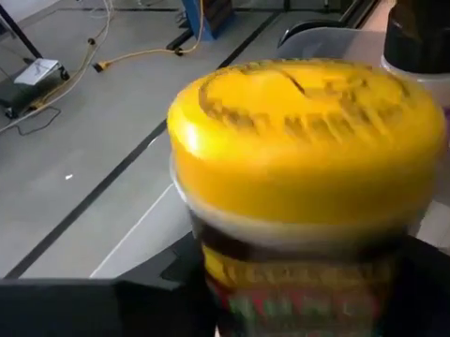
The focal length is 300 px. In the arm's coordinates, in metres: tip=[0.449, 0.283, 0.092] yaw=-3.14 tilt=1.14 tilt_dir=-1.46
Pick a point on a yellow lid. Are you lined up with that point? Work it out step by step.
Yellow lid: pixel (307, 137)
Going straight down, the gripper lands at: (282, 223)
Gap right in the image ≈ 0.012 m
Gap up in the image ≈ -0.021 m (as if seen from straight overhead; perspective puts the point's pixel above the landing spot)
Image right, in the arm's axes = (cos(yaw), sin(yaw)) = (cos(-3.14), sin(-3.14)) = (-1.000, -0.002)
Image up, in the arm's axes = (-sin(yaw), cos(yaw)) = (0.002, -1.000)
Move = gap right × image right + gap up × image up = 0.012 × (-1.000, -0.002) + (-0.021) × (0.002, -1.000) = (-0.012, 0.021) m
Goal = tip + move = (0.449, 0.283) + (-0.012, 0.021) = (0.437, 0.304) m
Length of the move = √((-0.012)² + 0.021²) = 0.024 m
Lined up (within 0.02 m)? 0.024 ≥ 0.02, so no
